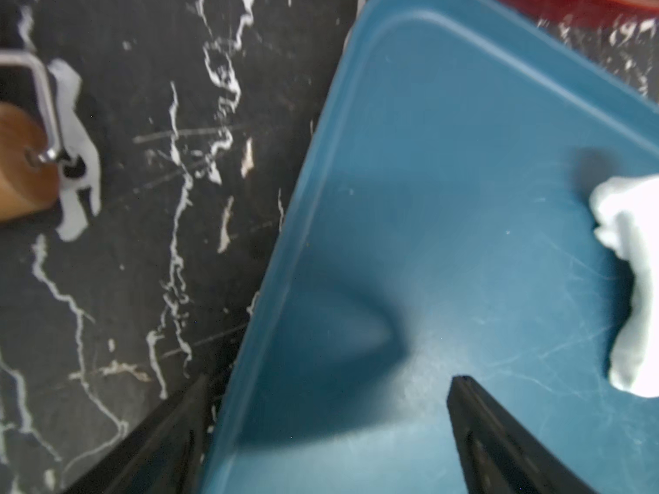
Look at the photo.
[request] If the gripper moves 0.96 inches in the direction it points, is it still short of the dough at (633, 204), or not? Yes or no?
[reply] Yes
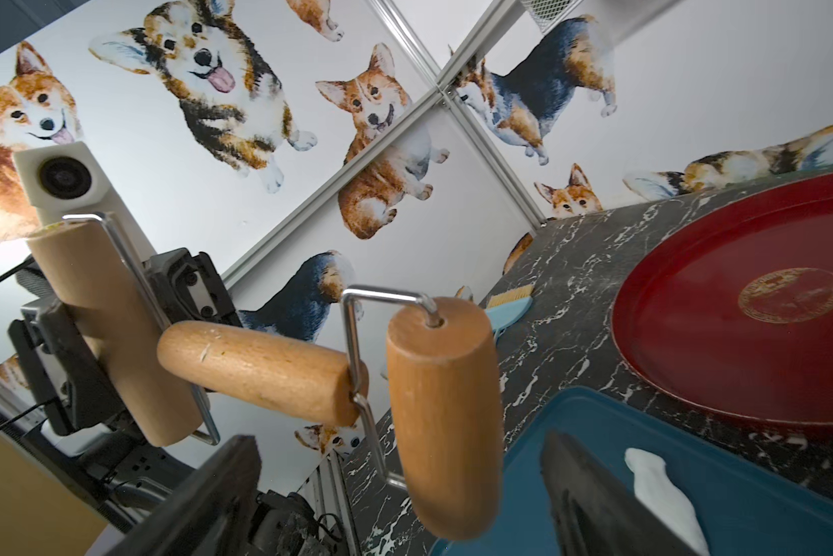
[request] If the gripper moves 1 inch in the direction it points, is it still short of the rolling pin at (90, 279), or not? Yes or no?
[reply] Yes
